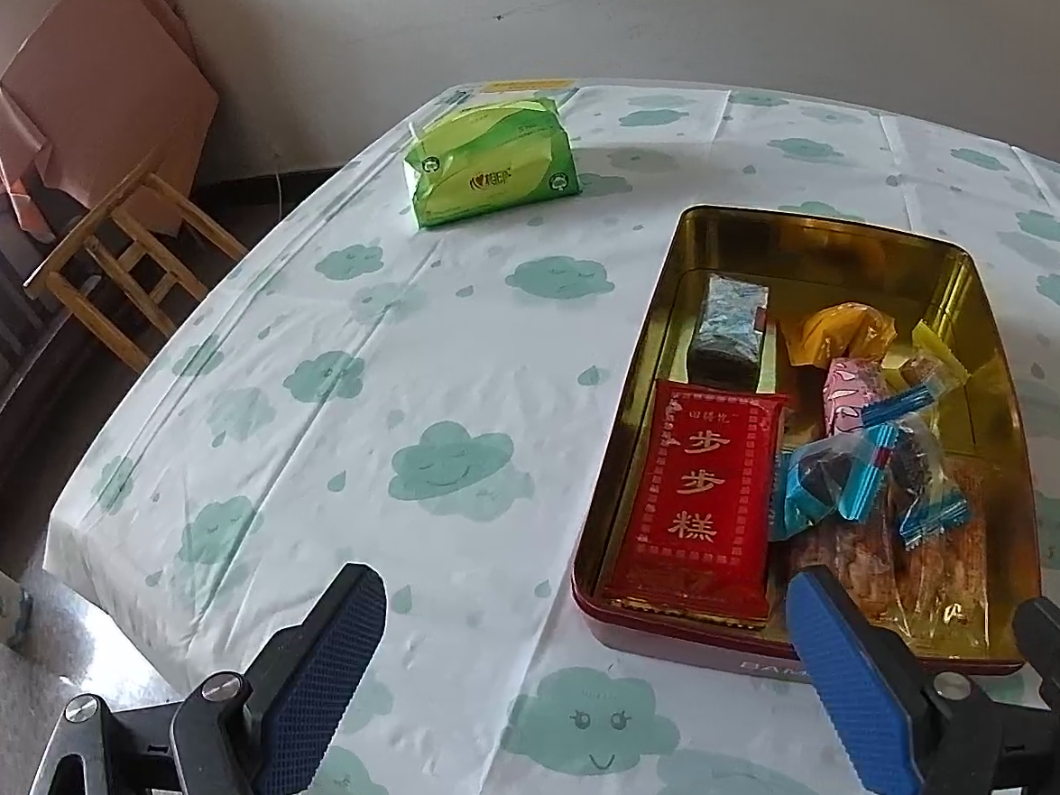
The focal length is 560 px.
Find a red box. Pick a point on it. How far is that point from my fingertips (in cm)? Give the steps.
Where the fingertips would meet: pixel (584, 564), depth ~ 13.1 cm
Red box: pixel (696, 537), depth ~ 20.3 cm
Ahead = object depth - fingertip depth = 20.3 - 13.1 = 7.2 cm
Right of the fingertips ~ 4.2 cm
Down from the fingertips ~ 1.0 cm
Straight-line distance = sqrt(ahead**2 + right**2 + down**2) = sqrt(7.2**2 + 4.2**2 + 1.0**2) = 8.4 cm
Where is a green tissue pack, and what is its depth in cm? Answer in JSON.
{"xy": [486, 158], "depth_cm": 39.0}
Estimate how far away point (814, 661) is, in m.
0.097
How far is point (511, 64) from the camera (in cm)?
122.5
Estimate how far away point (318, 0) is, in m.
1.181
